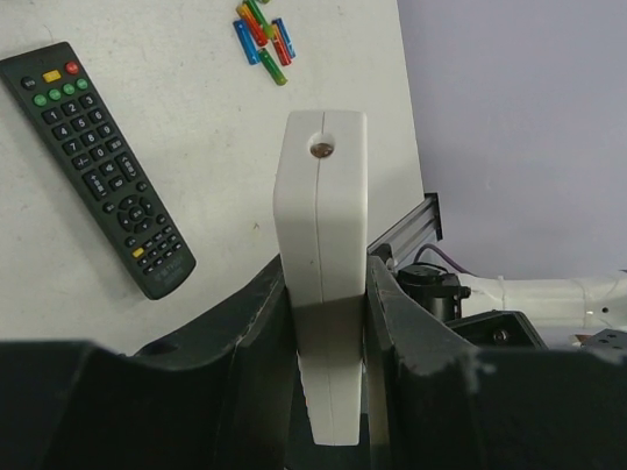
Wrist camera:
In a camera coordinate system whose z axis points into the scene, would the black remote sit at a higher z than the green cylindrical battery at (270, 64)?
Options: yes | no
no
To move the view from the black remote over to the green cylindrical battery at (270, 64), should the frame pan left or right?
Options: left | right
right
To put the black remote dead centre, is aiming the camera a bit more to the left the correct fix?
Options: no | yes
yes
